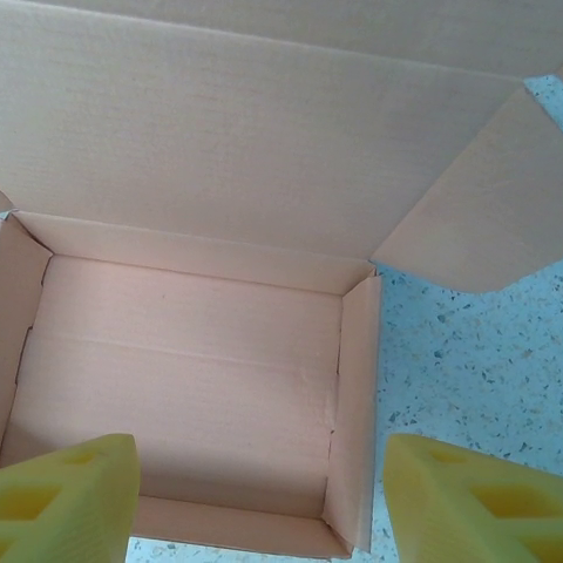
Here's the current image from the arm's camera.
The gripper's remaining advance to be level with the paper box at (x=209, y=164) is 5.7 cm.
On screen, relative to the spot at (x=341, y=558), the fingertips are higher.
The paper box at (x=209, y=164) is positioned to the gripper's left.
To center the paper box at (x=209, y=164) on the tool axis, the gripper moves 1.4 cm to the left and 4.7 cm up.
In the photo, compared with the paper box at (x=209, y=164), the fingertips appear lower.
